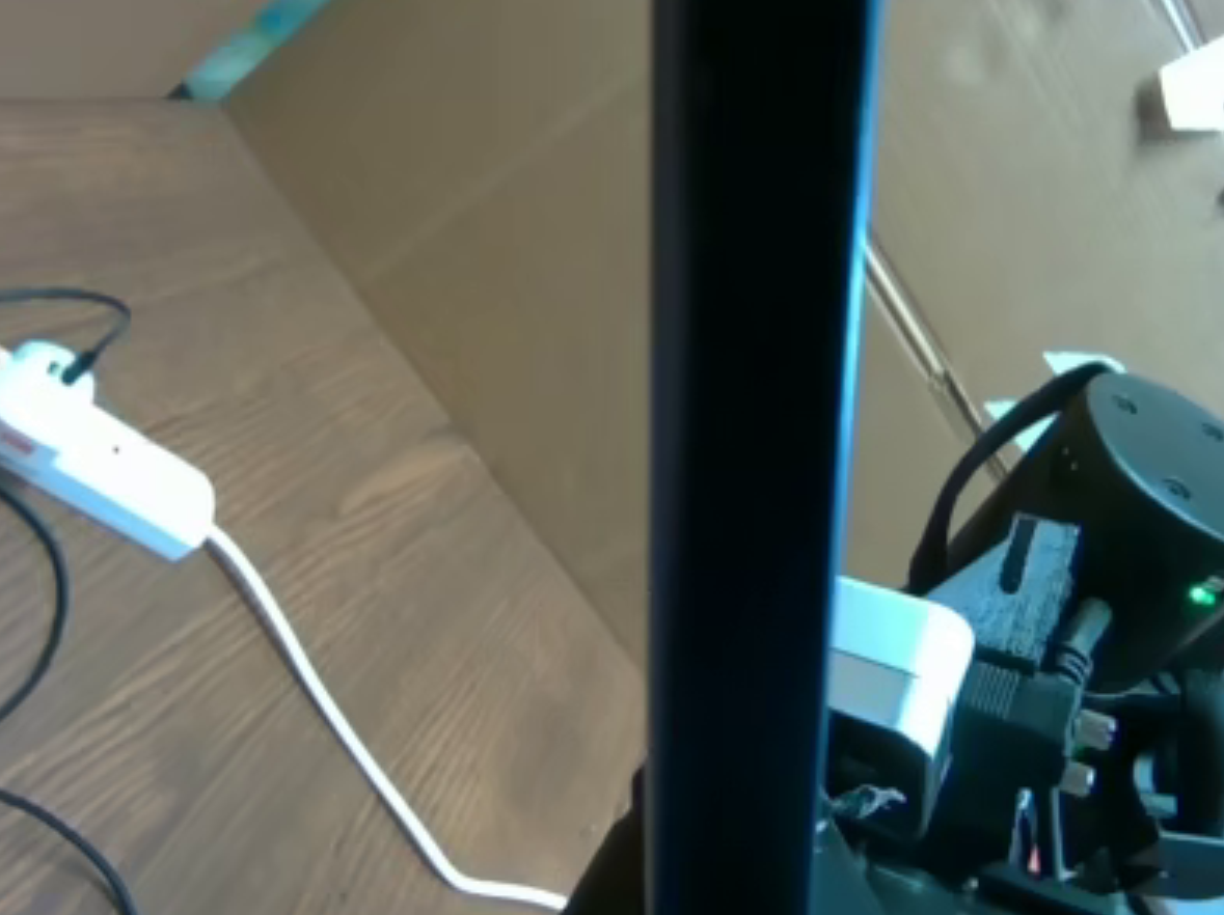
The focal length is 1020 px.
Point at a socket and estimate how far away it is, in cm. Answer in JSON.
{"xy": [29, 427], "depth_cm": 54.1}
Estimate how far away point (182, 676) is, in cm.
61.0
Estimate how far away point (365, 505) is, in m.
0.85
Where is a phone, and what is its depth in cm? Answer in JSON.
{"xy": [758, 415], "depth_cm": 5.2}
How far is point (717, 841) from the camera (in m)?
0.06
